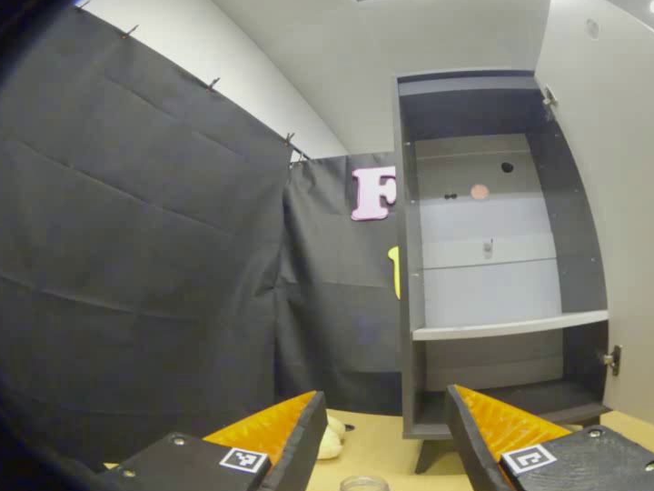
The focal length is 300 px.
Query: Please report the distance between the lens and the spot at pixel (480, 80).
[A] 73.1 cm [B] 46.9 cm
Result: [B]
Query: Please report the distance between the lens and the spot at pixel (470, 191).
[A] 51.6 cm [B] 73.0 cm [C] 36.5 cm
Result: [A]
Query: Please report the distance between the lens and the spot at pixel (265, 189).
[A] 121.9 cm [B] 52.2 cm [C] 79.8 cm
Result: [A]
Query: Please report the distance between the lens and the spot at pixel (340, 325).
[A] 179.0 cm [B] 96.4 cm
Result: [B]
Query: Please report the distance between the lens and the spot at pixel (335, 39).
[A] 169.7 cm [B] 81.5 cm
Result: [A]
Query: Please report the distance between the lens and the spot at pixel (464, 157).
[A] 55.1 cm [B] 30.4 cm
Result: [A]
